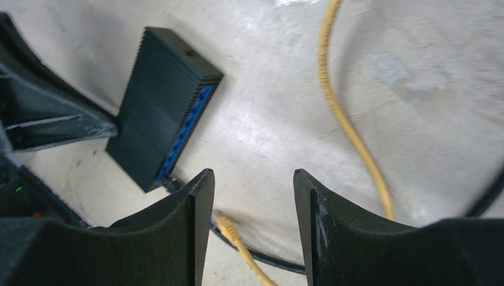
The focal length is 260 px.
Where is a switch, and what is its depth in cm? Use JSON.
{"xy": [157, 128], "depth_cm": 22.3}
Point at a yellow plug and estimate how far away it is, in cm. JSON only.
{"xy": [227, 226], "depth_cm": 23.7}
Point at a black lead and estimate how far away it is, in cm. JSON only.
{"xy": [172, 182], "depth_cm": 25.1}
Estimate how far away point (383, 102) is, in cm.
16.4
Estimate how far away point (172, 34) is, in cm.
20.9
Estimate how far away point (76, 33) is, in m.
0.275
